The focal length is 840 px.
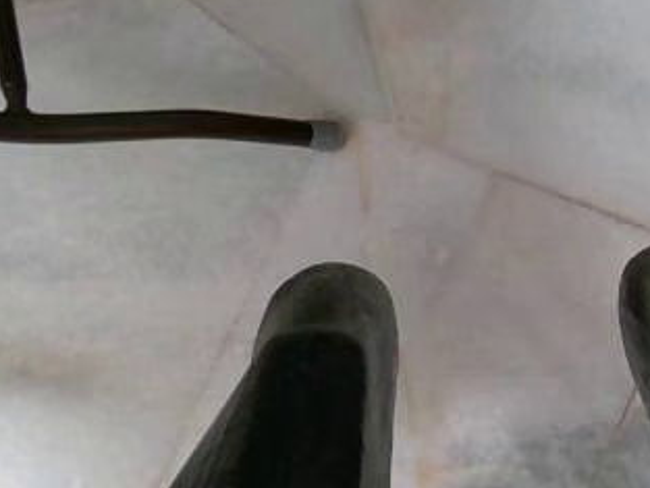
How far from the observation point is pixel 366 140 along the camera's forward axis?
725 millimetres

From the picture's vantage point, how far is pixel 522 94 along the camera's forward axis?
0.701 m

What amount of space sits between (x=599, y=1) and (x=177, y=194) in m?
0.396

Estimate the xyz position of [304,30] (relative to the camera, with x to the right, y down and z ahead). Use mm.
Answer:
(-15, -186, 763)

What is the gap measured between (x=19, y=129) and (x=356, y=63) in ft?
0.910

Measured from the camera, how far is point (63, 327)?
75.4 centimetres

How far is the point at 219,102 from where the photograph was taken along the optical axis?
0.767m

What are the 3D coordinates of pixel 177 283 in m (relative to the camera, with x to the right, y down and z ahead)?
(-0.123, 0.035, 0.736)

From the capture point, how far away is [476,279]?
674 mm

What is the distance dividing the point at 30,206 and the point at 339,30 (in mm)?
316

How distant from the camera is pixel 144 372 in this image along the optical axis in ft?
2.381

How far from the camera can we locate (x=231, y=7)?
0.787 metres

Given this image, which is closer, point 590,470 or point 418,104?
point 590,470

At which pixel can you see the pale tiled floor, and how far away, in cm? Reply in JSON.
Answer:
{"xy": [466, 13], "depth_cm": 73.0}

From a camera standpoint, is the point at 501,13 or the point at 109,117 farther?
the point at 501,13

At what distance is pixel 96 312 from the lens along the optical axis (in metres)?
0.749

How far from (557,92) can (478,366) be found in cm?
23.8

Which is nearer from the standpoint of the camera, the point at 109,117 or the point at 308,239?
the point at 109,117
